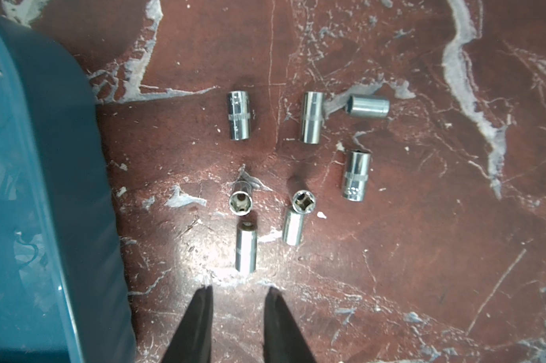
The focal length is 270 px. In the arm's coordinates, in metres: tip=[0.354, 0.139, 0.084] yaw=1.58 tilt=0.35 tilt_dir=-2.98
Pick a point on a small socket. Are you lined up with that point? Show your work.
Small socket: pixel (240, 200)
Where the gripper would land: (243, 229)
Error right in the image ≈ -0.002 m
Error up in the image ≈ 0.018 m
Image right, in the arm's axes = (cos(yaw), sin(yaw)) = (cos(1.58), sin(1.58)) = (-0.009, 1.000)
Image up, in the arm's axes = (-sin(yaw), cos(yaw)) = (-1.000, -0.009)
Move = error right * image right + error up * image up = -0.002 * (-0.009, 1.000) + 0.018 * (-1.000, -0.009) = (-0.018, -0.002) m
Goal = tip + move = (0.354, 0.139) + (-0.018, -0.002) = (0.336, 0.137) m
Length of the move = sqrt((-0.018)^2 + (-0.002)^2) = 0.018 m
Lined up (within 0.02 m)? 0.018 < 0.02, so yes
